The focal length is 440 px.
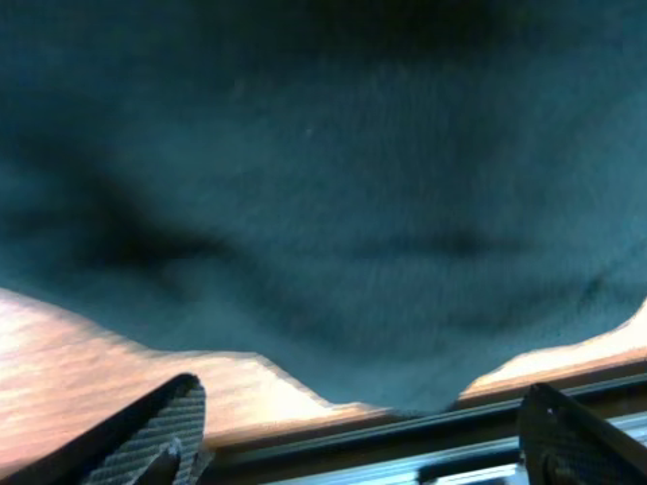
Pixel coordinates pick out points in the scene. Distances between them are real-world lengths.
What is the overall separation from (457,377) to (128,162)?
11.5cm

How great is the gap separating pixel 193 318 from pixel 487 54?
89 millimetres

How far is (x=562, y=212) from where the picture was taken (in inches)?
3.72

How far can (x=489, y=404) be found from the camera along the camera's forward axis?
6.34 inches

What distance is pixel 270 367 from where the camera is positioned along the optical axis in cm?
13.9

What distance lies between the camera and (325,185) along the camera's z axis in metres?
0.087

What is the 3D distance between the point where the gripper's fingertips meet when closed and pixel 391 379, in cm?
4.4

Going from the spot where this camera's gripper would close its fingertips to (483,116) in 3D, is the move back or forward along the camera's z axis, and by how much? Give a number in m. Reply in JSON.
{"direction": "back", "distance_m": 0.018}

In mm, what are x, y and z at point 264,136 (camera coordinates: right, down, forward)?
(-10, -19, 78)

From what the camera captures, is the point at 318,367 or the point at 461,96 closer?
the point at 461,96

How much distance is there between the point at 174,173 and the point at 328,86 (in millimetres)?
33

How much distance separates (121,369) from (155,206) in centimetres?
7.1

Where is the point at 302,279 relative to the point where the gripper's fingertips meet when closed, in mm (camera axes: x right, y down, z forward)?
(-13, -25, 10)

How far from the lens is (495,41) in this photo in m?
0.067

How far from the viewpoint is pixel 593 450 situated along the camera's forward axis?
6.3 cm

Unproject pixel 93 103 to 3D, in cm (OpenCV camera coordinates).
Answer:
(-3.6, -2.2, 7.3)

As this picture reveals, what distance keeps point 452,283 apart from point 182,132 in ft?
0.232

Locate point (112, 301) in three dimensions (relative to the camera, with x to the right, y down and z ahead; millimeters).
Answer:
(-48, 14, 106)

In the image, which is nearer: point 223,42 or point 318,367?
point 223,42

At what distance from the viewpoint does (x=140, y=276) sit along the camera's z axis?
10.1 cm

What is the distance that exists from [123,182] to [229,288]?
0.111ft

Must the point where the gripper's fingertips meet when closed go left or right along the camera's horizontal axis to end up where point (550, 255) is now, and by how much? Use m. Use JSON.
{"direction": "right", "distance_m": 0.048}

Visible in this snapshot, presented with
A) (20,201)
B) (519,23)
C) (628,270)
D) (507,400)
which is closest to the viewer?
(519,23)

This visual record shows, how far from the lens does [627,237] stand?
100 millimetres

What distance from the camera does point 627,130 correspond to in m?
0.079

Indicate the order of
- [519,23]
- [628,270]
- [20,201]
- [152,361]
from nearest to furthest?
1. [519,23]
2. [20,201]
3. [628,270]
4. [152,361]

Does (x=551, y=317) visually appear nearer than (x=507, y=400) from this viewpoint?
Yes
